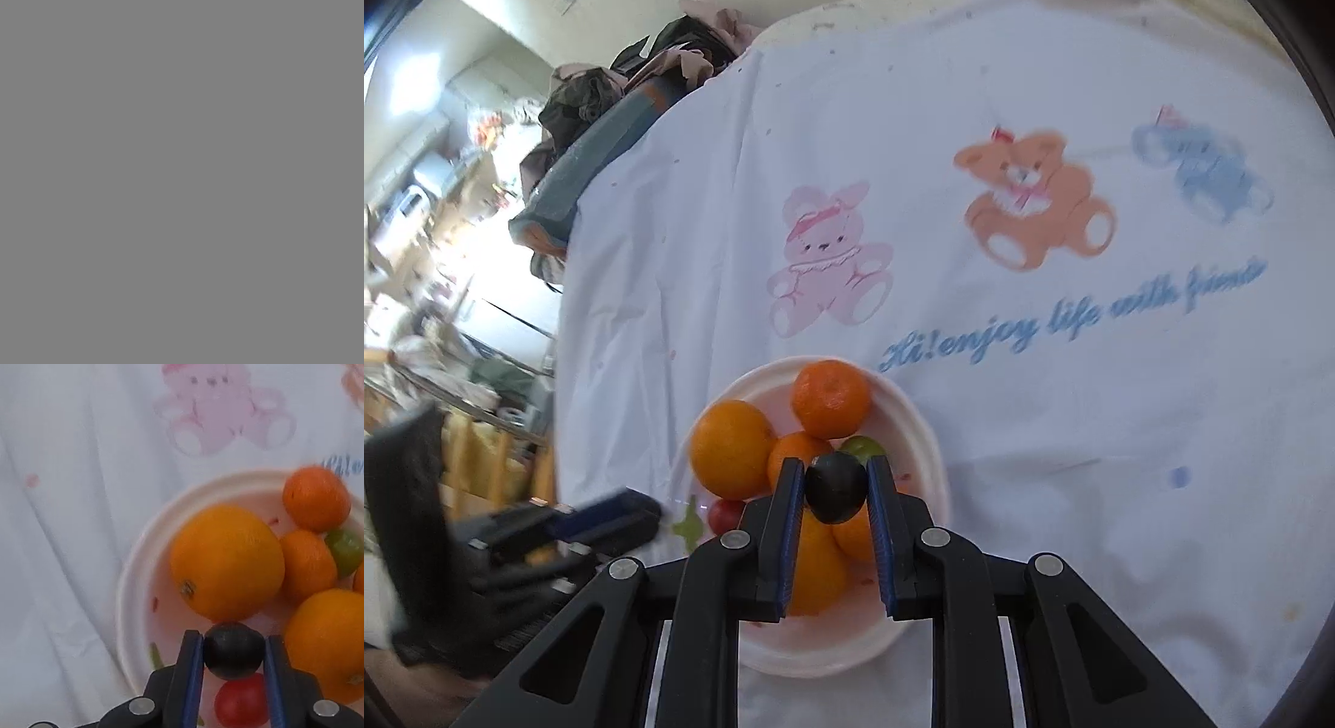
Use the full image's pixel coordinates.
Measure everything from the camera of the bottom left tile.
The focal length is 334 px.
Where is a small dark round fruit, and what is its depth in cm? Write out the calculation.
Position in the image: (232, 650)
Edges: (234, 622), (234, 680)
Apparent size = 680 - 622 = 58 px
True size: about 2.1 cm
Depth = focal length * true size / apparent size = 334 * 2.1 / 58 = 12.1 cm
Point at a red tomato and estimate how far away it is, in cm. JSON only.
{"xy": [242, 701], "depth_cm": 15.6}
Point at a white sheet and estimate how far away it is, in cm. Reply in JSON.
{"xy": [13, 483], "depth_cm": 18.8}
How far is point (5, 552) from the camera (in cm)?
16.8
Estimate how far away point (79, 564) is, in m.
0.184
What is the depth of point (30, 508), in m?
0.186
